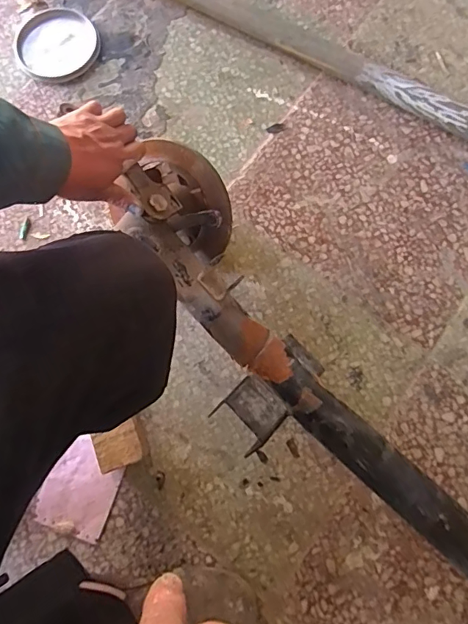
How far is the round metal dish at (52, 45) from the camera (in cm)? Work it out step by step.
Endpoints: (14, 45), (101, 45)
Physical span ≈ 15.5 cm
Span in the image = 101 - 14 = 87 px
Focal length ≈ 480 px
Depth = focal length · physical span / span in the image = 480 · 15.5 / 87 = 85.5 cm
